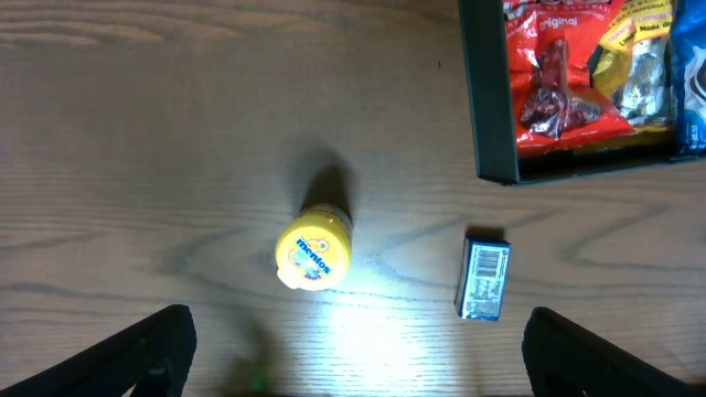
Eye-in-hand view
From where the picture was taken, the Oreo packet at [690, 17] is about 0.256 metres away.
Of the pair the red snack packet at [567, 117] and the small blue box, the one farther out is the small blue box.
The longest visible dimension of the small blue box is 0.076 metres.
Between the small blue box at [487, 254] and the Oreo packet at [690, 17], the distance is 0.230 metres.
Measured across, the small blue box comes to 0.042 metres.
